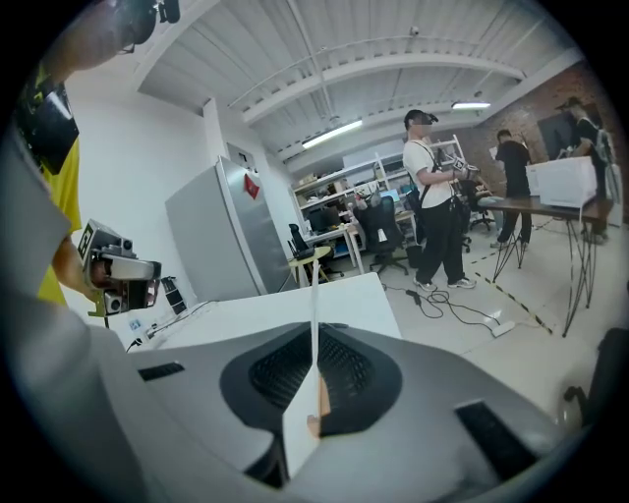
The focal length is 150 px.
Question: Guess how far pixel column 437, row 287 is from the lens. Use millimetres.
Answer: 1271 mm.

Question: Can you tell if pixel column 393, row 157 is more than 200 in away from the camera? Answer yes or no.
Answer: No.

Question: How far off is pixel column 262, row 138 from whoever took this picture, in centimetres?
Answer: 248.1 cm.

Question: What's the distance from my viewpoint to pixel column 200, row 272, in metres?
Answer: 0.814 m.

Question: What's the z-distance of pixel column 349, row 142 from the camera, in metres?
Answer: 3.146 m.

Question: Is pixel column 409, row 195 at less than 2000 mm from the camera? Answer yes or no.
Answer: Yes.

